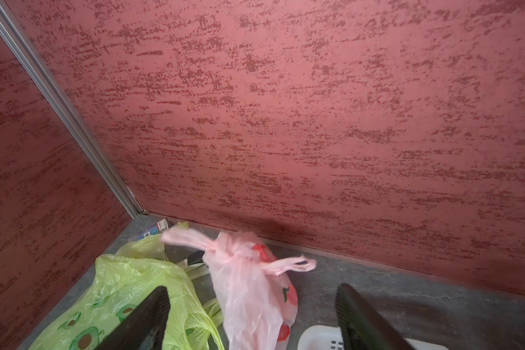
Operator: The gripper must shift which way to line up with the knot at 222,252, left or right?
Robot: Left.
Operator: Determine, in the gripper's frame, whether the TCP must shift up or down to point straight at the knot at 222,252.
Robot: Down.
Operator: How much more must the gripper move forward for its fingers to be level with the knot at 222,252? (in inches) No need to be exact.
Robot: 8 in.
